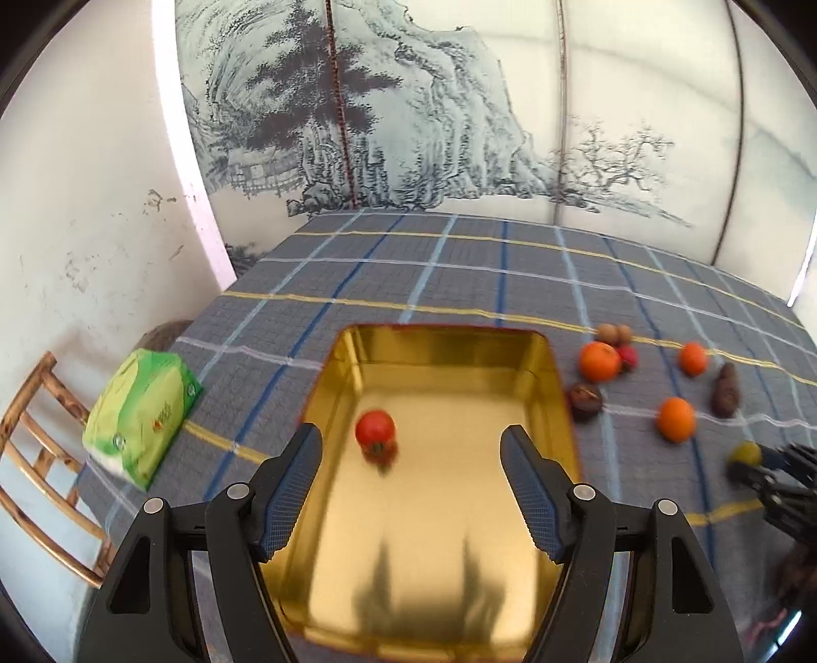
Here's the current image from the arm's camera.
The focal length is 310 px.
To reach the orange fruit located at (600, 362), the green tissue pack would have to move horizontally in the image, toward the right.
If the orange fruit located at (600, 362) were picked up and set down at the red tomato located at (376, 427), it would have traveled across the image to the left.
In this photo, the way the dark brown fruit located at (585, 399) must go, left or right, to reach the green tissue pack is left.
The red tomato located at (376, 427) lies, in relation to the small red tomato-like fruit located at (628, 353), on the left side of it in the image.
